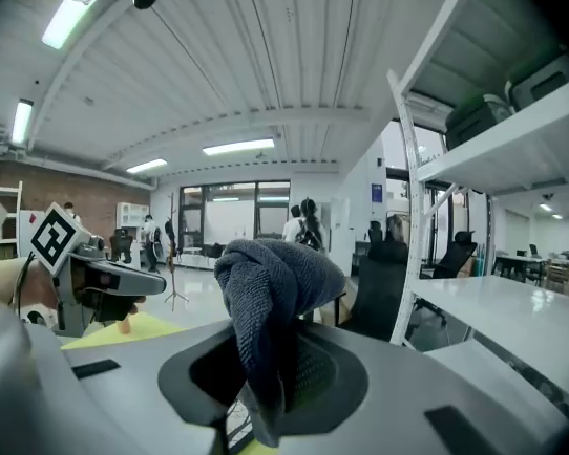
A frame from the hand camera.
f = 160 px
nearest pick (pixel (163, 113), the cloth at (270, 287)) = cloth at (270, 287)
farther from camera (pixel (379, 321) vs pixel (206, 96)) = pixel (206, 96)
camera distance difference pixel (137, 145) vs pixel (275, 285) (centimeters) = 215
